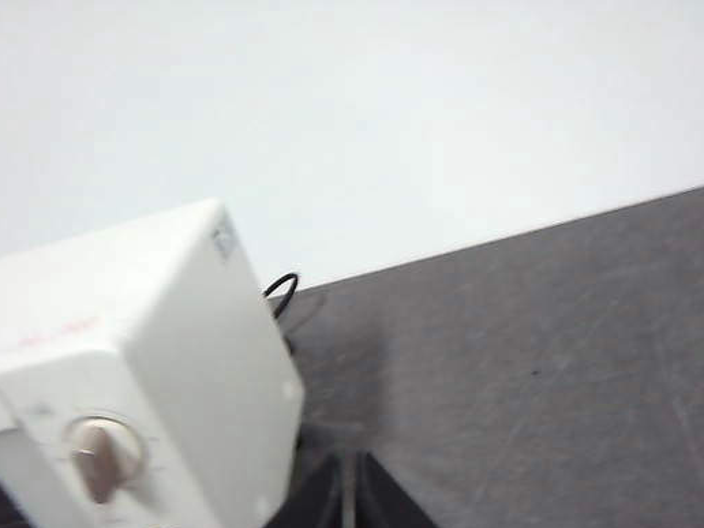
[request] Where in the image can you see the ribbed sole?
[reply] ribbed sole not visible
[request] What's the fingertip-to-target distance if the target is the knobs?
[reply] 19.1 cm
